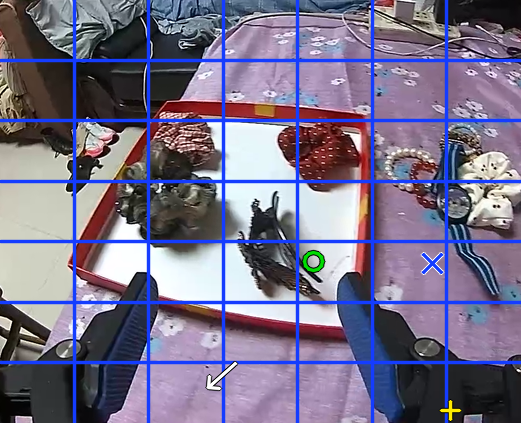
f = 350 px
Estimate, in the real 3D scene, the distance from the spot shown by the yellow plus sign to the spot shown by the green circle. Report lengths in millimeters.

262 millimetres

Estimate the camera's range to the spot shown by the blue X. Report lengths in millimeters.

303 millimetres

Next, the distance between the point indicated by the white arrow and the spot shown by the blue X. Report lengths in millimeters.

230 millimetres

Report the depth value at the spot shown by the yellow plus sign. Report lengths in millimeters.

56 millimetres

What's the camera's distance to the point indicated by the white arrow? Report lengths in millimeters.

258 millimetres

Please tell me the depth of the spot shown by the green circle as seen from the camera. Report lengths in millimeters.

317 millimetres

